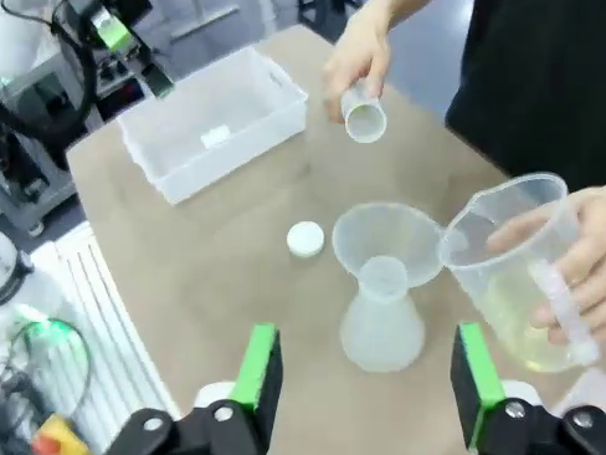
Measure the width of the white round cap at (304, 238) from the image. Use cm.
5.4 centimeters
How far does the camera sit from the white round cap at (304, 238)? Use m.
0.631 meters
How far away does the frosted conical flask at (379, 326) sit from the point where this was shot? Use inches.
18.8 inches
